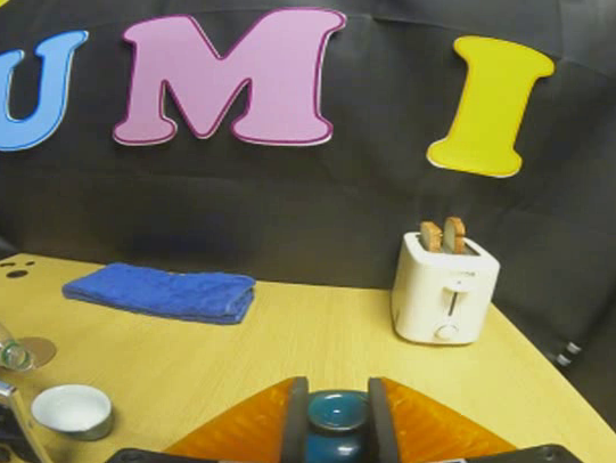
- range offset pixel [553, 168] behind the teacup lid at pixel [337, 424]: 41.2 cm.
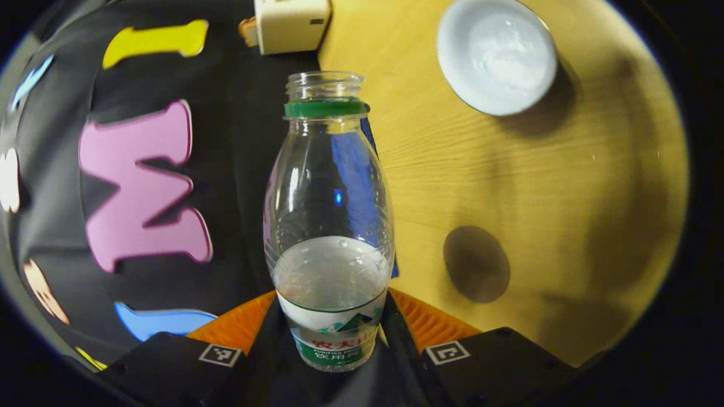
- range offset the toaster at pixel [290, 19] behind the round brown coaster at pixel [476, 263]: 8.8 cm.
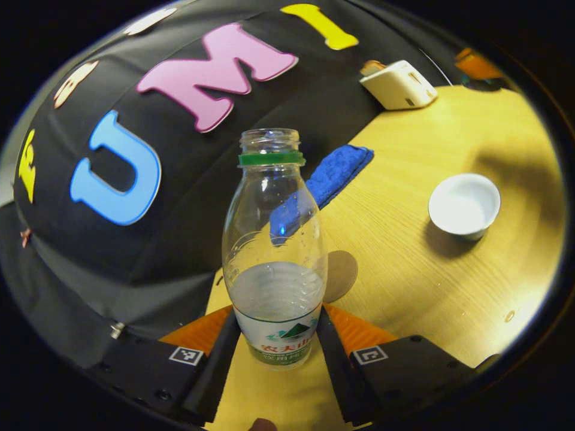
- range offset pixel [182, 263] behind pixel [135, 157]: 19.7 cm.
